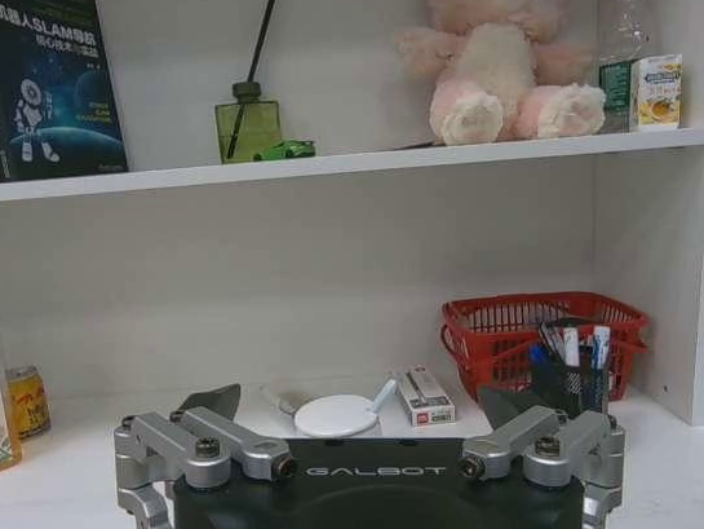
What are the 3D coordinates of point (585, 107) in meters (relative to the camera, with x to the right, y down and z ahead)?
(0.256, -0.171, 0.569)

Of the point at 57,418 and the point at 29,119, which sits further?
the point at 57,418

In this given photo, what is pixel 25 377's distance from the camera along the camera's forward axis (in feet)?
2.197

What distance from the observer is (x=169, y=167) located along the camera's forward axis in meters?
0.758

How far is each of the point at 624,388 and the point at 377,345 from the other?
353 millimetres

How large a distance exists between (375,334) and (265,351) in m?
0.179

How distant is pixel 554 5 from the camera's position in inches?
26.87

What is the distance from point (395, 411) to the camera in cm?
69.8

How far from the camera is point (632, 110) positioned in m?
0.597

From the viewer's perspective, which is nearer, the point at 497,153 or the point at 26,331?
the point at 497,153

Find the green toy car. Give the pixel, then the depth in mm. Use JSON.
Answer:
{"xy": [283, 150], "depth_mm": 571}

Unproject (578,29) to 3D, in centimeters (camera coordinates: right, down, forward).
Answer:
(32.3, -33.6, 74.3)

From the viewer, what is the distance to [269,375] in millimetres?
826

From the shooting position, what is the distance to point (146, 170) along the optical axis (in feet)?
2.160

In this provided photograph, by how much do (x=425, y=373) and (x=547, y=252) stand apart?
10.66 inches

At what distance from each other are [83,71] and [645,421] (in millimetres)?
857

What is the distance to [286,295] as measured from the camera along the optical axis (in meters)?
0.804

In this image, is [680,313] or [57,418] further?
[57,418]
